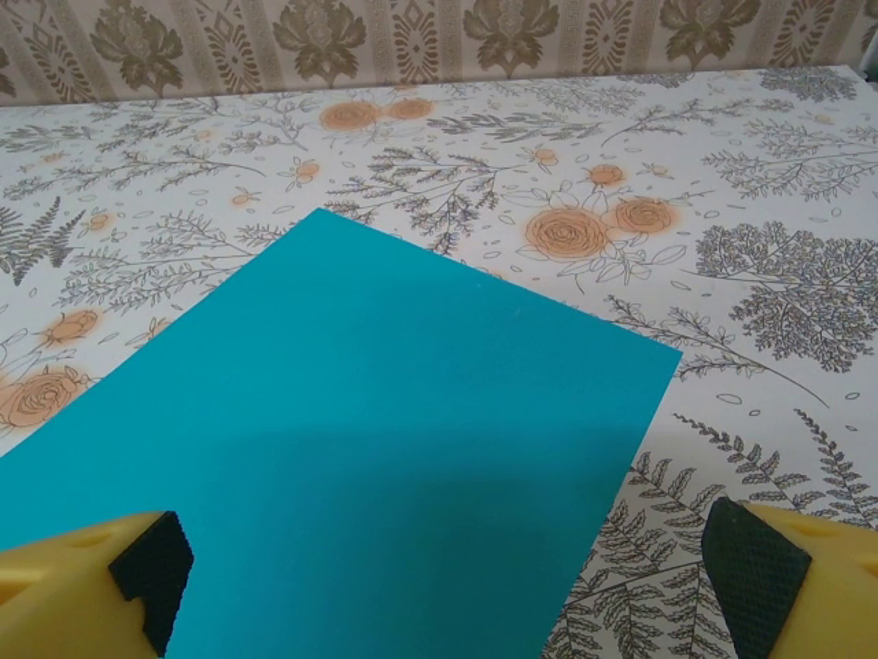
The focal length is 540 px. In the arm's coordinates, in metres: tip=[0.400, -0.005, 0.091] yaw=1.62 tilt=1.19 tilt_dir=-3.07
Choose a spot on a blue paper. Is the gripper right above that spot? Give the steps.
Blue paper: at (388, 438)
Spot straight below the gripper: (465, 644)
Gap right in the picture ≈ -0.026 m
Gap up in the picture ≈ 0.066 m
Picture right, in the arm's axes = (cos(yaw), sin(yaw)) = (cos(1.62), sin(1.62)) = (-0.049, 0.999)
Picture up, in the arm's axes = (-sin(yaw), cos(yaw)) = (-0.999, -0.049)
Move = gap right · picture right + gap up · picture up = -0.026 · (-0.049, 0.999) + 0.066 · (-0.999, -0.049) = (-0.065, -0.029) m
Goal = tip + move = (0.400, -0.005) + (-0.065, -0.029) = (0.335, -0.034) m
Distance to move = √((-0.065)² + (-0.029)²) = 0.071 m
Lined up (within 0.02 m)? 0.071 ≥ 0.02, so no
